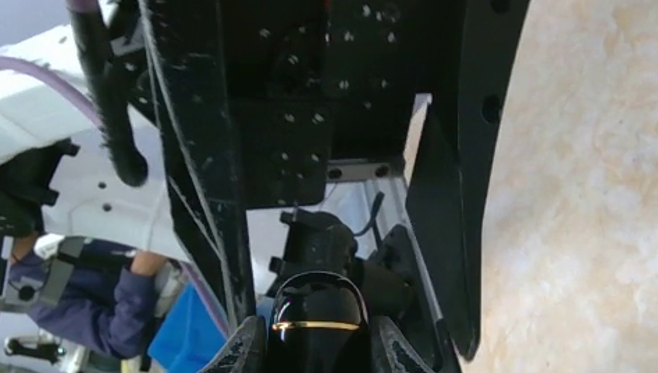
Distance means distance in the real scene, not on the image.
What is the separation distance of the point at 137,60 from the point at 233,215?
0.154 metres

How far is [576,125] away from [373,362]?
42.1cm

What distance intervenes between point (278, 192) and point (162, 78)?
71mm

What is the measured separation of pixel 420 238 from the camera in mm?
226

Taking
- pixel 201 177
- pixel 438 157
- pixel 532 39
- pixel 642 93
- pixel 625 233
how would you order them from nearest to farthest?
pixel 201 177 → pixel 438 157 → pixel 625 233 → pixel 642 93 → pixel 532 39

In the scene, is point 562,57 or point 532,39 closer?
point 562,57

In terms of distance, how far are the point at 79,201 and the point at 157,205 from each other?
0.059 metres

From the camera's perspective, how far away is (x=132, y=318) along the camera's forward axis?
1487mm

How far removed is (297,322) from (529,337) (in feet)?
1.167

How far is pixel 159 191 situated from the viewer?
48.8cm

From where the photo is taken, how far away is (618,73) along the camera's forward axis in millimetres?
468

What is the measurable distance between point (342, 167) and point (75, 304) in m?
1.474

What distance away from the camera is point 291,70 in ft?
0.671

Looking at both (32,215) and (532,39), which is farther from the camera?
(532,39)

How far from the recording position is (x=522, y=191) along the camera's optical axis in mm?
512

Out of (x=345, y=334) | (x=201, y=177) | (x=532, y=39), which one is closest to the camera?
(x=345, y=334)

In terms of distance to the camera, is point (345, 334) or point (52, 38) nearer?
point (345, 334)

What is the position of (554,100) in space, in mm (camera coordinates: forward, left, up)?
(525, -195, 73)

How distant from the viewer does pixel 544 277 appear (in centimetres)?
44.7

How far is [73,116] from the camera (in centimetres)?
36.9

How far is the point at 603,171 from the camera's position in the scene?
1.443ft

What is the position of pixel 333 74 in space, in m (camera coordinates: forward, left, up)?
(0.203, -0.002, 0.036)

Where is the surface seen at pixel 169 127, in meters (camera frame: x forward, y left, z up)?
(0.199, 0.052, 0.019)
